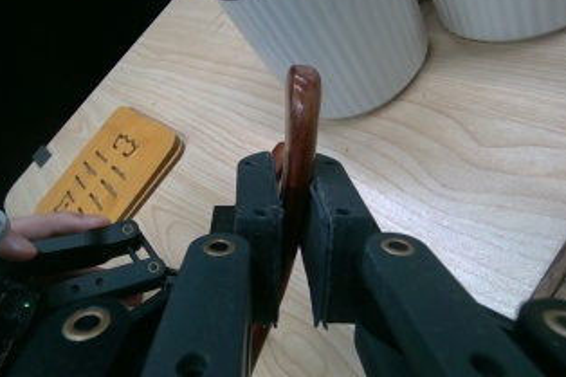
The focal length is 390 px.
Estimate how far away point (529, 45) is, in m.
0.184
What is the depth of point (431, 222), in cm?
16.5
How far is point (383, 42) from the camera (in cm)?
18.4
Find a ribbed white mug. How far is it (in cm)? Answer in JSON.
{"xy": [319, 2], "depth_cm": 16.2}
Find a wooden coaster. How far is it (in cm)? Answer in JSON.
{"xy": [123, 165], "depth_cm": 33.0}
